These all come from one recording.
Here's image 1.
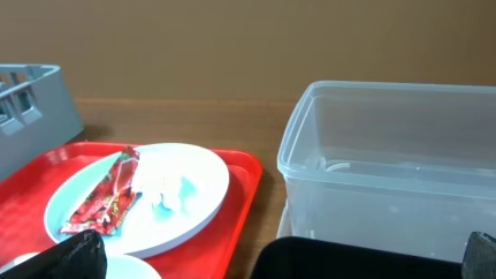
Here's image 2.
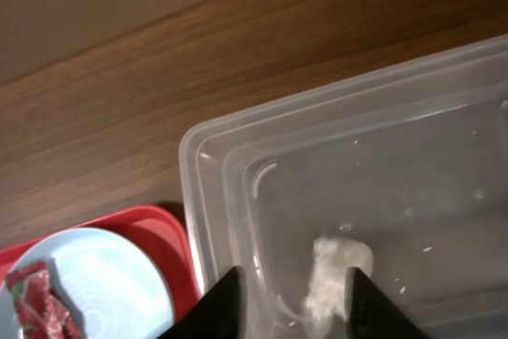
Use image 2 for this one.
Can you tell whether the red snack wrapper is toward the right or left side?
Left.
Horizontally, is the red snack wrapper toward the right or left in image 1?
Left.
